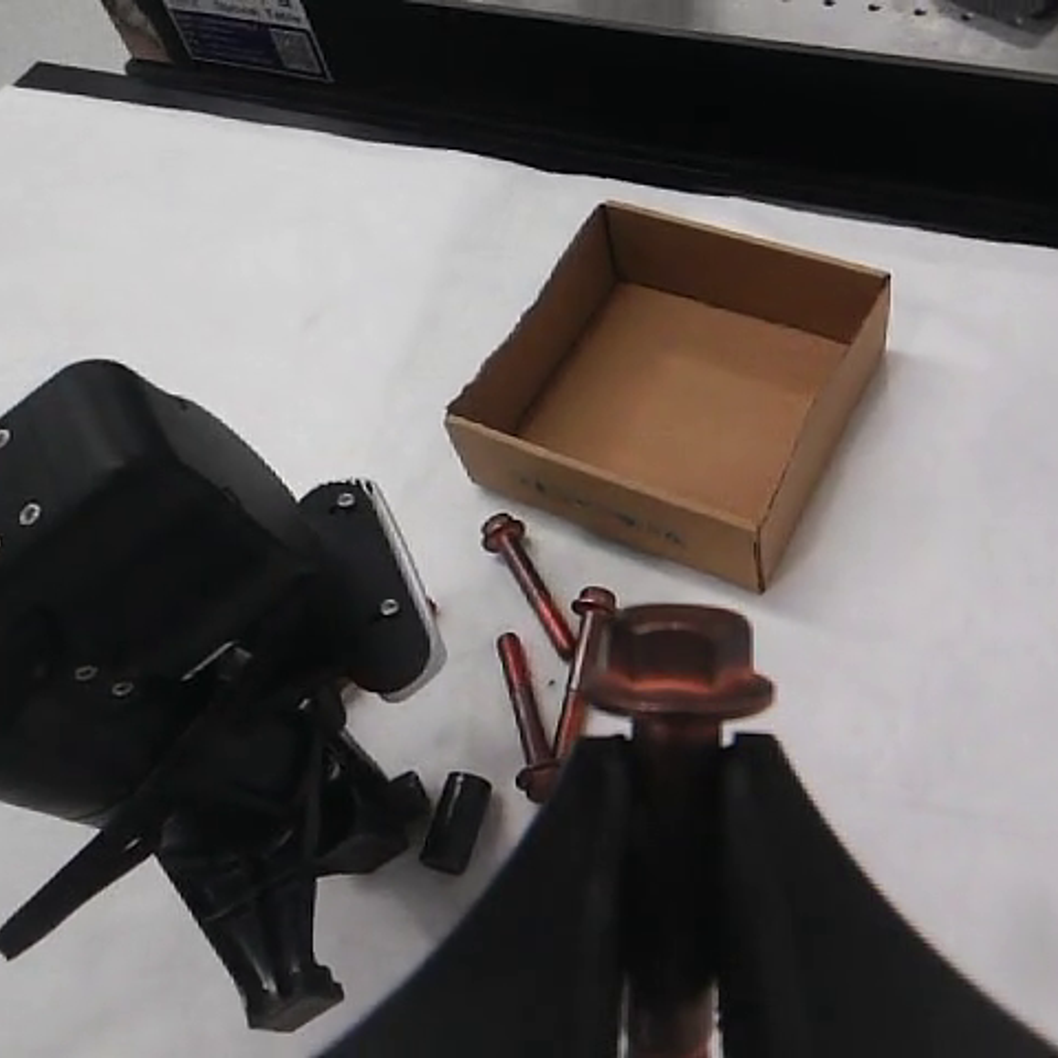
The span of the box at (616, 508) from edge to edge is 15.6 cm.
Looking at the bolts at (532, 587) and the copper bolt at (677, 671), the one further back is the bolts.
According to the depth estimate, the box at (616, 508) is 44.9 cm from the camera.
